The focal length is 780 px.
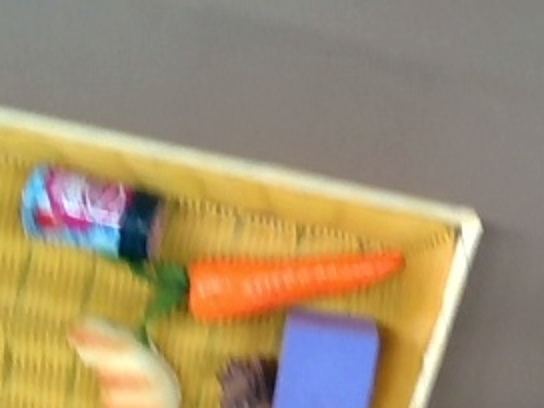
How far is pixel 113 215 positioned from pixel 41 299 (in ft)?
0.35

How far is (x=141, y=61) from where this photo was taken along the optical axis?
53.3 centimetres

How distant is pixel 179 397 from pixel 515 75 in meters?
0.32

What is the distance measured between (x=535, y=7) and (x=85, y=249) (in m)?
0.33

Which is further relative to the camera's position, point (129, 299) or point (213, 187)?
point (129, 299)

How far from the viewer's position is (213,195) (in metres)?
0.51

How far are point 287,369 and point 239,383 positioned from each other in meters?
0.05

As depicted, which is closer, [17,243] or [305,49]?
[305,49]

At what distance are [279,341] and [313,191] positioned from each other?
13.5cm

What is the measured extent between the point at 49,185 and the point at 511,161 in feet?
0.97

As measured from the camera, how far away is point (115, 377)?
1.693 feet

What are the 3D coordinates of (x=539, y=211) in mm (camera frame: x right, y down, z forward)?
(181, 4, 512)

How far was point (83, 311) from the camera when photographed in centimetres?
55.7

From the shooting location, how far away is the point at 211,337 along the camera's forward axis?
0.55 metres

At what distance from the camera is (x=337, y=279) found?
1.664 feet

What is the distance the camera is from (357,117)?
52.1cm

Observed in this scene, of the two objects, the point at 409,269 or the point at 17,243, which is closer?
the point at 409,269

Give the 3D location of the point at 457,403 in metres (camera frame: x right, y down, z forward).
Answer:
(0.132, 0.142, 0.531)

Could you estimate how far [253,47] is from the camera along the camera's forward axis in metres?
0.52

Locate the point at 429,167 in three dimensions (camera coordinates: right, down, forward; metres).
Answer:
(0.105, -0.025, 0.518)

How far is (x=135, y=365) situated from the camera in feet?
1.71
